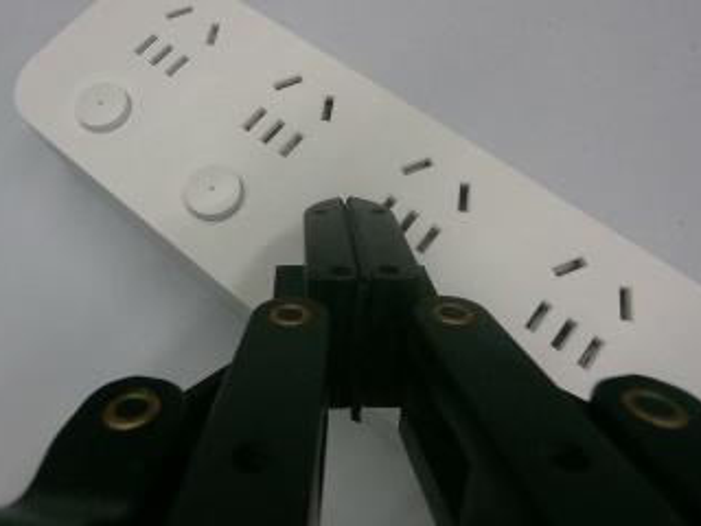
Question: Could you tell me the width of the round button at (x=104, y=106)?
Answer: 0.014 m

